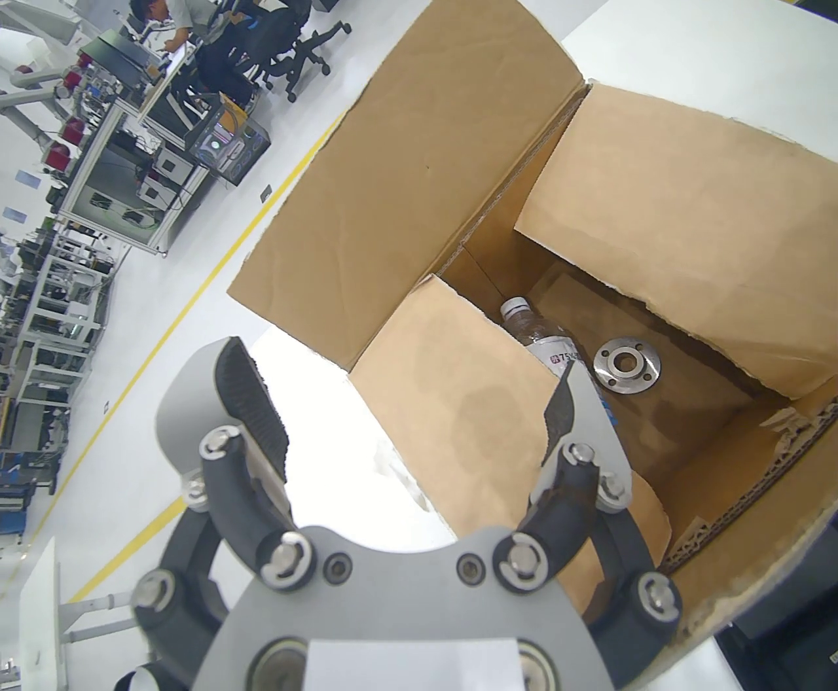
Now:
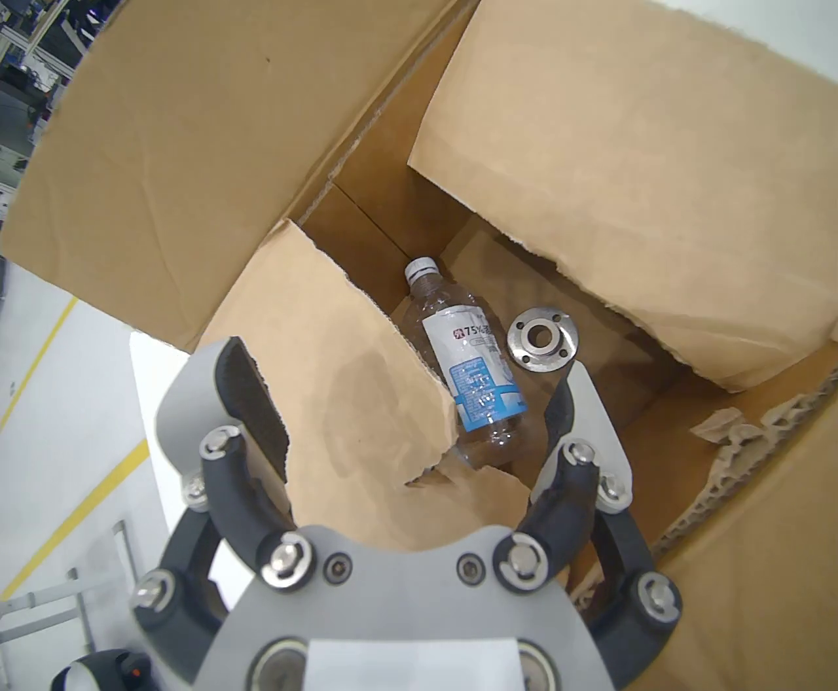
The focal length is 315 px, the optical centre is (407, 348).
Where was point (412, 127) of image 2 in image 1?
[519, 203]
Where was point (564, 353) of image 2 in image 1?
[648, 377]
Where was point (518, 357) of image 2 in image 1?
[605, 380]
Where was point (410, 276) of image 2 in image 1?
[505, 312]
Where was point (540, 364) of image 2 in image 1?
[625, 387]
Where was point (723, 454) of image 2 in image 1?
[783, 438]
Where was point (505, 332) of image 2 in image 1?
[590, 358]
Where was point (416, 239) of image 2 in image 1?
[511, 283]
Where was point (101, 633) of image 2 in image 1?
hidden
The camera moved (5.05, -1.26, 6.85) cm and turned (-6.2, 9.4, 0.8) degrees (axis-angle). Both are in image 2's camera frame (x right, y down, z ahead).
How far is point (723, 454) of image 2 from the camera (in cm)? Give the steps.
In image 1: (783, 438)
Lens distortion: too large to triangulate
Estimated depth ≈ 9.8 cm
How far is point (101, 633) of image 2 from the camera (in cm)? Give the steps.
In image 1: hidden, so can't triangulate
Estimated depth ≈ 142.6 cm
